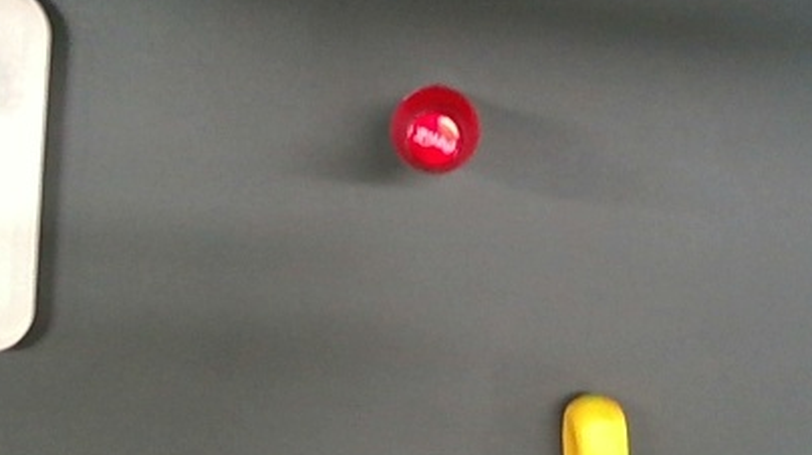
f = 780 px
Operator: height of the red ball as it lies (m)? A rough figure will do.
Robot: In this pose, the height of the red ball is 0.19 m.
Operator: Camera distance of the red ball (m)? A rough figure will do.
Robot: The estimated depth of the red ball from the camera is 0.37 m.
